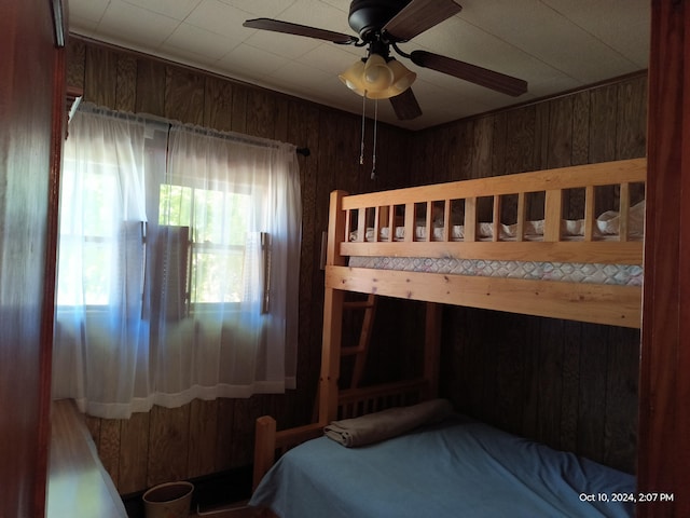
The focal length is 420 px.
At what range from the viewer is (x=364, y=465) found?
2.06 meters

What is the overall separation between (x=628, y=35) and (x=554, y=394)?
2011 mm

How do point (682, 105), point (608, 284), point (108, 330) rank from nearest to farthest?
point (682, 105), point (608, 284), point (108, 330)

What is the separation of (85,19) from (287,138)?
1.27 metres

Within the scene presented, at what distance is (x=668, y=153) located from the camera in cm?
49

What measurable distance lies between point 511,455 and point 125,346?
2.18 metres

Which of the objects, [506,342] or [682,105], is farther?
[506,342]

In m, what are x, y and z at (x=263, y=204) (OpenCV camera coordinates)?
(-0.53, -0.36, 2.71)

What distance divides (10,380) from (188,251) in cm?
215

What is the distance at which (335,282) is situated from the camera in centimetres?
251

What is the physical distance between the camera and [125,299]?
2250 millimetres

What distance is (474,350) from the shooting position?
3.05 m

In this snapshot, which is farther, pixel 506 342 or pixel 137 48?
pixel 506 342

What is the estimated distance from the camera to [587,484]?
200cm

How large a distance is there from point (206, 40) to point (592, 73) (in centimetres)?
214

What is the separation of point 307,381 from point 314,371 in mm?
83

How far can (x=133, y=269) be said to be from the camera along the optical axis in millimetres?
2270

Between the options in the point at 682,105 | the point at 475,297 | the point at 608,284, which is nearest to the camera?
the point at 682,105

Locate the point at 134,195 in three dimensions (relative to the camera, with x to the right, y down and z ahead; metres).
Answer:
(-1.15, -0.35, 2.28)

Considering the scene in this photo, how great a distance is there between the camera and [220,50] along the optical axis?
2273 mm

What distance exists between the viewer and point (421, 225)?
7.98 feet

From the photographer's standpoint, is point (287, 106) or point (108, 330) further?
point (287, 106)

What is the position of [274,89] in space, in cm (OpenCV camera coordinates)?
(-47, -114, 279)
